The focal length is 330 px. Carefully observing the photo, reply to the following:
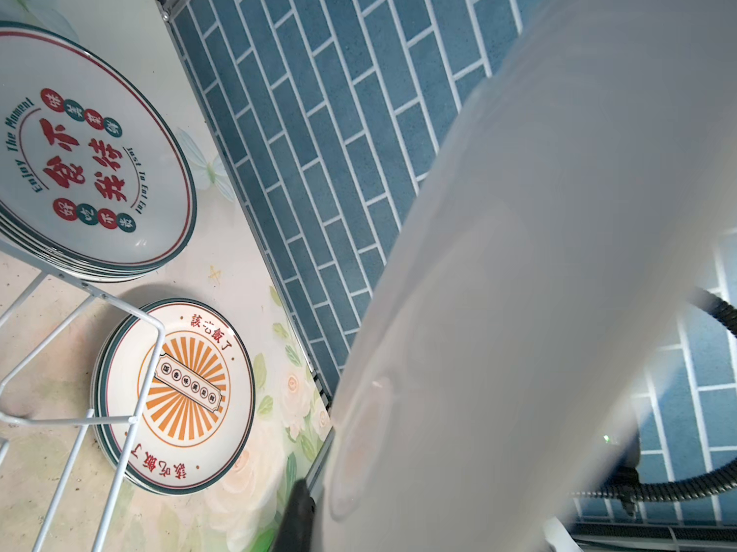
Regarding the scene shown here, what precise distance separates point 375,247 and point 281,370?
0.241 m

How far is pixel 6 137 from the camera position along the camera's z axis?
0.715 ft

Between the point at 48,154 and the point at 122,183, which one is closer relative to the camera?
the point at 48,154

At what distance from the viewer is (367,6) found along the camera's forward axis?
1.584 ft

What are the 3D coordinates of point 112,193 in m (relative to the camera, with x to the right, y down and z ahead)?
(-0.242, -0.073, 0.282)

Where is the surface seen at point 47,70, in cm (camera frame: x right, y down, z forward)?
(-27.6, -16.6, 25.7)

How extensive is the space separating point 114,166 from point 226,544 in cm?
38.7

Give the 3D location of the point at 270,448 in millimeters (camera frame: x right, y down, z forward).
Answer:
(-136, 223, 424)

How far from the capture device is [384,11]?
479mm

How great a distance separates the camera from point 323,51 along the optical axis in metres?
0.510

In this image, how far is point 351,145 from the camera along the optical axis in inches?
21.01

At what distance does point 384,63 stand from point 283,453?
534 millimetres

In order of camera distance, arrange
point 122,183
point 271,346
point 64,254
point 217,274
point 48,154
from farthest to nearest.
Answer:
point 271,346 > point 217,274 > point 122,183 > point 48,154 > point 64,254

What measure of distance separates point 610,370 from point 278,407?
45.7cm

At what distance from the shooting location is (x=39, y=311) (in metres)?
0.229

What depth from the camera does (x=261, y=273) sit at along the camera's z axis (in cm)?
51.8

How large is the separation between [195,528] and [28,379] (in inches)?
8.19

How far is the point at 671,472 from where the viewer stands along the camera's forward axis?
0.542 m

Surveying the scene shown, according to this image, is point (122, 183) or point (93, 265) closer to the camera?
point (93, 265)

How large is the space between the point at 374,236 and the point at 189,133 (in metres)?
0.315

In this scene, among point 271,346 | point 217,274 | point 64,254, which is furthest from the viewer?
point 271,346

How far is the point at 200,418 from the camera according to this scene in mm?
322

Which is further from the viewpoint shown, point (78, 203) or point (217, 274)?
point (217, 274)
